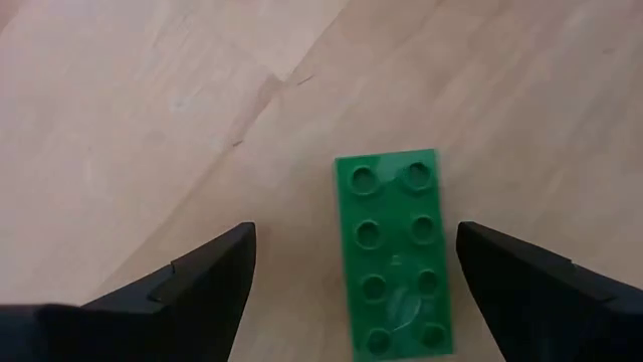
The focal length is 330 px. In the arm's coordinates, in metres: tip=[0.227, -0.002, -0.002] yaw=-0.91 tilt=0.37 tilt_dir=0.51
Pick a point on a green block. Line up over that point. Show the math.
Green block: at (387, 181)
Going straight down, the gripper lands at: (354, 241)
Offset right in the image ≈ 0.008 m
Offset up in the image ≈ 0.020 m
Image right, in the arm's axes = (cos(yaw), sin(yaw)) = (cos(-0.91), sin(-0.91)) = (0.614, -0.790)
Image up, in the arm's axes = (-sin(yaw), cos(yaw)) = (0.790, 0.614)
Move = offset right · image right + offset up · image up = 0.008 · (0.614, -0.790) + 0.020 · (0.790, 0.614) = (0.021, 0.006) m
Goal = tip + move = (0.227, -0.002) + (0.021, 0.006) = (0.248, 0.004) m
Length of the move = √(0.021² + 0.006²) = 0.022 m
Lined up before the move (within 0.02 m)? 0.022 ≥ 0.02, so no
